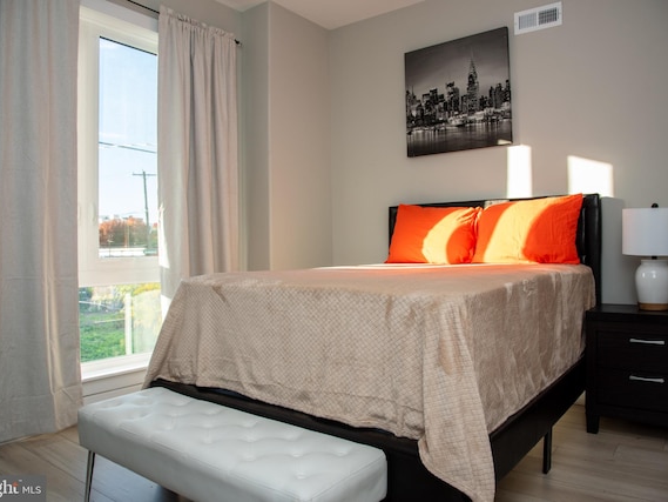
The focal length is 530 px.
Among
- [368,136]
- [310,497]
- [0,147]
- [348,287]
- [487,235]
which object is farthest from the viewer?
[368,136]

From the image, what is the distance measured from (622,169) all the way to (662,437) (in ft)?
4.73

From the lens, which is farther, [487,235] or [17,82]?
[487,235]

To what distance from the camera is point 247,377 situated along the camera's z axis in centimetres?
188

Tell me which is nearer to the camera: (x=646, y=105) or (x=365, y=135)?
(x=646, y=105)

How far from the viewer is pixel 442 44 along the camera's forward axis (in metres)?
3.67

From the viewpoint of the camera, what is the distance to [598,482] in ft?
6.58

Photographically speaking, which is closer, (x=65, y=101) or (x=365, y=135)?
(x=65, y=101)

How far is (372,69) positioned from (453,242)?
5.39 feet

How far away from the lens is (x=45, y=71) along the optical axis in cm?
265

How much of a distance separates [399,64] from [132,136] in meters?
1.98

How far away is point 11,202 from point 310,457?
204 cm

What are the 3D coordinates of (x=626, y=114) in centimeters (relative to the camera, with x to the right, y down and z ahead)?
(167, -78, 298)

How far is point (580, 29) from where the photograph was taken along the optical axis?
313cm

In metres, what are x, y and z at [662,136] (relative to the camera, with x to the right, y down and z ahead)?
(1.80, -0.63, 2.86)

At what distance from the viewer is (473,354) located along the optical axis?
1428mm

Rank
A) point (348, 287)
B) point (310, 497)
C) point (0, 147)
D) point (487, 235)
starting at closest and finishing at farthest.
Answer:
point (310, 497) → point (348, 287) → point (0, 147) → point (487, 235)

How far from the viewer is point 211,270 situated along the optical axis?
348 centimetres

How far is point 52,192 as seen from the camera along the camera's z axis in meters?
2.69

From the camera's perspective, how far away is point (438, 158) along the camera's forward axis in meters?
3.73

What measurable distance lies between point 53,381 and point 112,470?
2.53ft

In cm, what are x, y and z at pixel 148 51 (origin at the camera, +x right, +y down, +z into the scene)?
(-120, -129, 342)

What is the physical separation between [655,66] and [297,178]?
2380 millimetres
